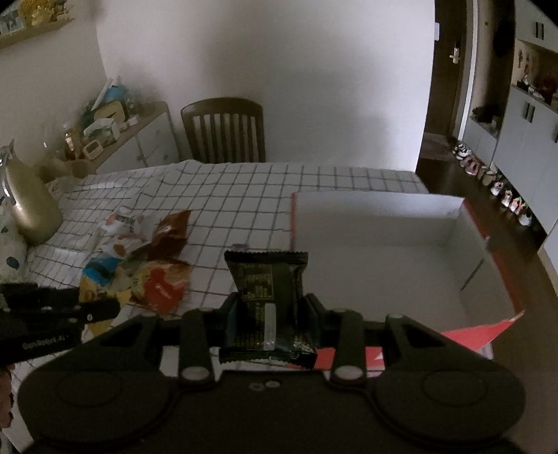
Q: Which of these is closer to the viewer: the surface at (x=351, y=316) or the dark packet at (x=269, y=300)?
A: surface at (x=351, y=316)
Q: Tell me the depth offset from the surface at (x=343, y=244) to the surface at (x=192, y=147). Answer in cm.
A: 84.5
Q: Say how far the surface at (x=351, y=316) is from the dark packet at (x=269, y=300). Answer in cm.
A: 4.7
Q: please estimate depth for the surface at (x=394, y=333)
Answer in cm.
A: 7.4
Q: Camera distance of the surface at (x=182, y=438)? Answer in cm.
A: 3.5
